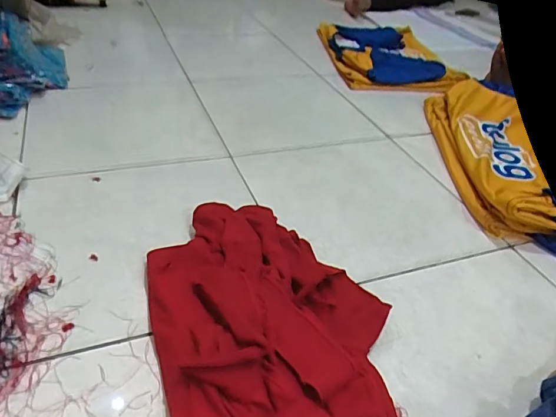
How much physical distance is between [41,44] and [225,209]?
0.798 metres

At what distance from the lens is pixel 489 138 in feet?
2.943

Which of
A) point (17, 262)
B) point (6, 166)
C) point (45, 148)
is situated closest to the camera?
point (17, 262)

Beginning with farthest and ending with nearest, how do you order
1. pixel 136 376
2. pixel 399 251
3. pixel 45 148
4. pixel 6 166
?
pixel 45 148 > pixel 6 166 > pixel 399 251 > pixel 136 376

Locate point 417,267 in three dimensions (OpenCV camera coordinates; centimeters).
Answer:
(21.6, 9.2, 68.7)

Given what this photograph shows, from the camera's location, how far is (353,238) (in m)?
0.704

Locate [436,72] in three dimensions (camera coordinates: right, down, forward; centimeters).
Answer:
(39.7, -33.9, 110.7)

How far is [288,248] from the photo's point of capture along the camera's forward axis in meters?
0.655

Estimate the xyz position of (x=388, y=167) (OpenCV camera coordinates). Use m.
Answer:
(0.213, -0.079, 0.854)

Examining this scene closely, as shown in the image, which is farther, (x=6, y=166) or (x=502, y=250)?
(x=6, y=166)

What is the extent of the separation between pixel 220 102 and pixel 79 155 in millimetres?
386

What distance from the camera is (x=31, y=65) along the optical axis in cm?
97.7

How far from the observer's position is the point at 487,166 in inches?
31.79

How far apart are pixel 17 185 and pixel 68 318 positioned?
0.334m

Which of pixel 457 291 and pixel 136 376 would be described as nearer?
pixel 136 376

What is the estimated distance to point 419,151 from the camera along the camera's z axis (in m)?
0.966

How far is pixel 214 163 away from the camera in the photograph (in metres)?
0.866

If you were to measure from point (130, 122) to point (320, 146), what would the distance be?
0.459 meters

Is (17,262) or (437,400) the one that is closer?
(437,400)

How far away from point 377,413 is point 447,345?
160 millimetres

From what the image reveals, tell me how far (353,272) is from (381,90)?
22.28 inches

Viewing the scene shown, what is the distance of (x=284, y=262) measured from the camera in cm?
62.5

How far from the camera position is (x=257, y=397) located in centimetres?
47.3
